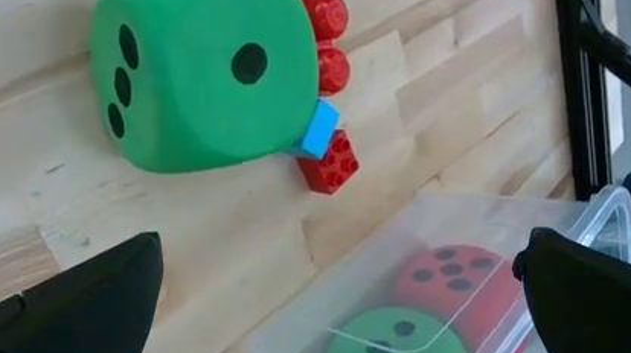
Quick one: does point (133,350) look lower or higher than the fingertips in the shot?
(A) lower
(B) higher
(A) lower
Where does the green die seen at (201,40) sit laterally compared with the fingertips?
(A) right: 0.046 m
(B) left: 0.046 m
(B) left: 0.046 m
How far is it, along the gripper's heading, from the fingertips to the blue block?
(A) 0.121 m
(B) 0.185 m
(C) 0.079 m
(B) 0.185 m
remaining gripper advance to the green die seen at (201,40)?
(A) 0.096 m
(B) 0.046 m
(A) 0.096 m
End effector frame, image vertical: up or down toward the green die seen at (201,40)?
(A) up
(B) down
(A) up
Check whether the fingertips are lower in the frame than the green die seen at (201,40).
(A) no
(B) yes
(B) yes
